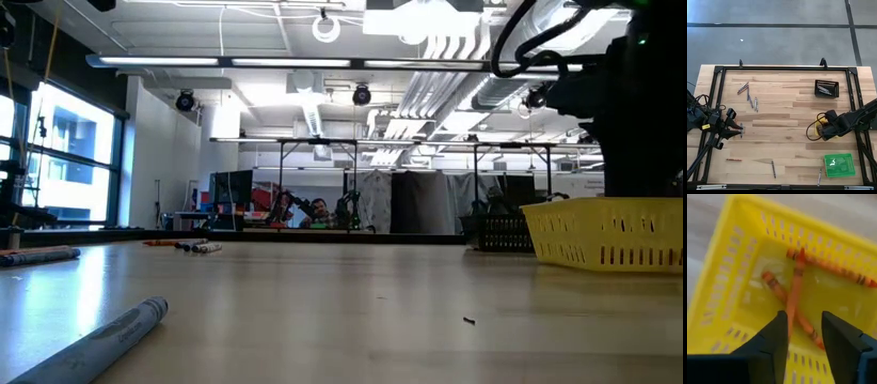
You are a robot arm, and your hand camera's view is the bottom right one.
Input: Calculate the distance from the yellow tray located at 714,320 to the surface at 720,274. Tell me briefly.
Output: ~4.0 cm
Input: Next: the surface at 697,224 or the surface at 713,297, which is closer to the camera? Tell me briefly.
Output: That's the surface at 713,297.
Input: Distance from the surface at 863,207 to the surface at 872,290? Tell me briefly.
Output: Around 7.7 cm, point to point.
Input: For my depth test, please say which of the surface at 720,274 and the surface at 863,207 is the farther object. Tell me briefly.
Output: the surface at 863,207
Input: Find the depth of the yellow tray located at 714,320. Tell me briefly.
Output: It's 13.9 cm away.
